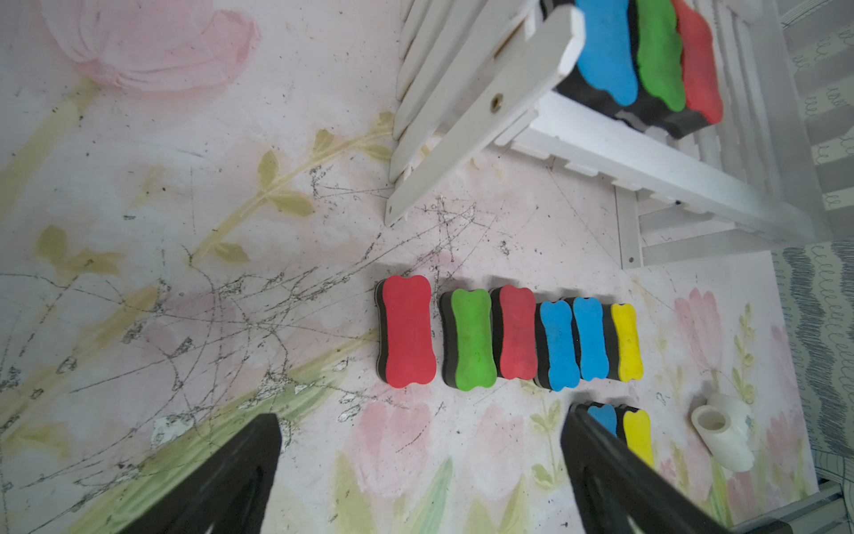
Camera view: the red-topped bone-shaped whiteboard eraser @ (x=404, y=295) left or right of the gripper? The red-topped bone-shaped whiteboard eraser @ (x=404, y=295)? left.
At what distance from the camera does the red-topped bone-shaped whiteboard eraser @ (x=404, y=295) appear? Round it. Somewhere near 8 inches.
Tell me which way, left or right, the TCP should go for the red eraser @ (x=514, y=343). My answer: right.
